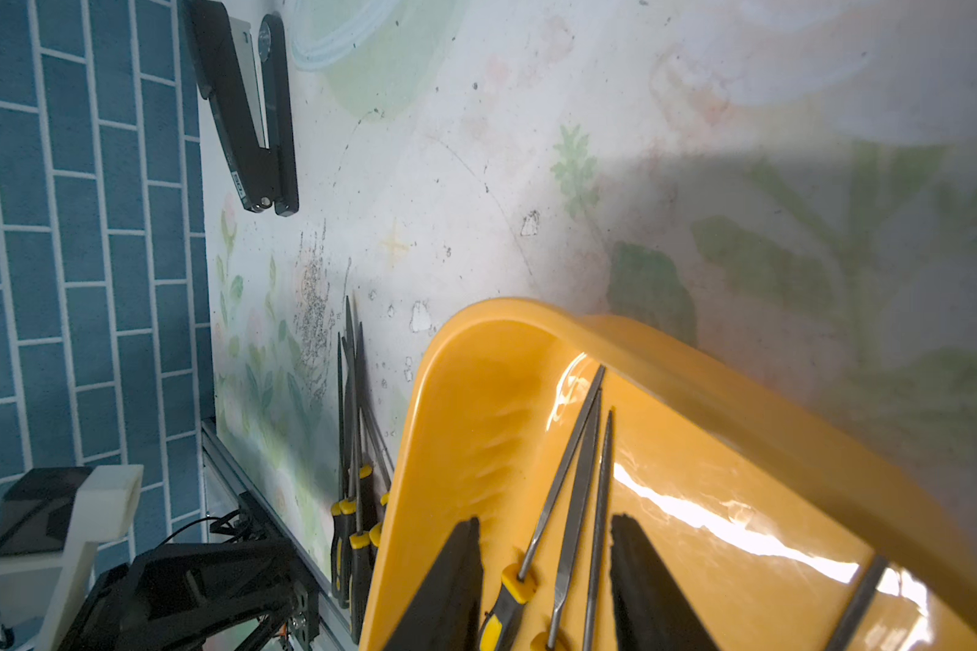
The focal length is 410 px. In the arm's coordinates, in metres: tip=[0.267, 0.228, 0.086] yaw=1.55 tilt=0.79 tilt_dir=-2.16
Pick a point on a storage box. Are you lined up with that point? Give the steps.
Storage box: pixel (483, 428)
Where the gripper would land, going straight down: (665, 437)
Gap right in the picture ≈ -0.064 m
Gap up in the picture ≈ -0.004 m
Picture right, in the arm's axes = (cos(yaw), sin(yaw)) = (cos(1.55), sin(1.55)) = (0.021, 1.000)
Picture up, in the arm's axes = (-sin(yaw), cos(yaw)) = (-1.000, 0.021)
Move = gap right × picture right + gap up × picture up = -0.064 × (0.021, 1.000) + (-0.004) × (-1.000, 0.021) = (0.003, -0.064) m
New position = tip + move = (0.267, 0.228) + (0.003, -0.064) = (0.270, 0.164) m
Distance to move = √(0.003² + (-0.064)²) = 0.064 m
Lined up (within 0.02 m)? 0.064 ≥ 0.02, so no
